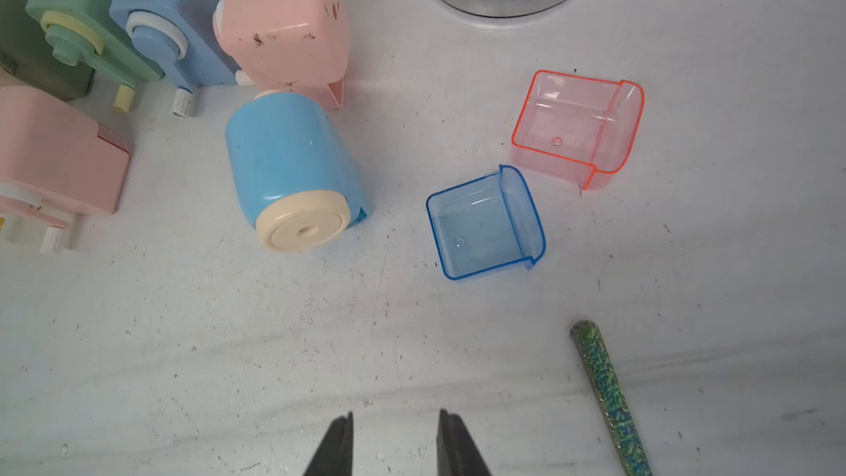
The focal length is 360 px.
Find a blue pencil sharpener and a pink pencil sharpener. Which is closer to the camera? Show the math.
Blue pencil sharpener: pixel (302, 199), depth ~ 16.9 cm
Pink pencil sharpener: pixel (39, 164), depth ~ 22.9 cm
Comparison: 16.9 < 22.9
Closer to the camera: blue pencil sharpener
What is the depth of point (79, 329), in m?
0.26
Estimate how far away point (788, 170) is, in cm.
20.6
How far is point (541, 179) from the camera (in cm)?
23.1
